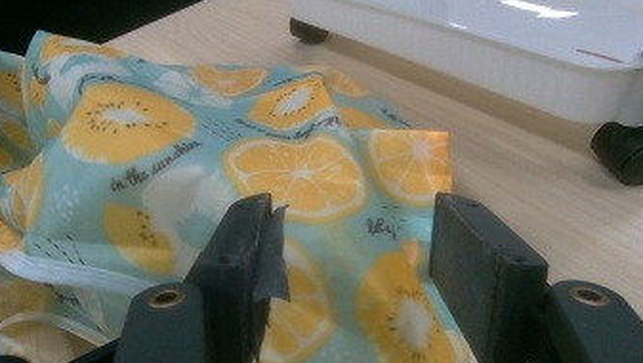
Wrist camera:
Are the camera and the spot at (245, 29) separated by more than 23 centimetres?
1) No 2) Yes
2
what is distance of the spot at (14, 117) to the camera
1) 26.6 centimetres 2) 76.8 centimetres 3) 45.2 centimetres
1
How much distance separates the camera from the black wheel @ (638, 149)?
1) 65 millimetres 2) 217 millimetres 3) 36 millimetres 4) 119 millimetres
2
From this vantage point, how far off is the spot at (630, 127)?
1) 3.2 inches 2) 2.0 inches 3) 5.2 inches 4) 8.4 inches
4
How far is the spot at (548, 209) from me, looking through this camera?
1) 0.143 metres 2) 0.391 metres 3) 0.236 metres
3
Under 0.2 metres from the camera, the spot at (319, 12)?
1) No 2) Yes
1
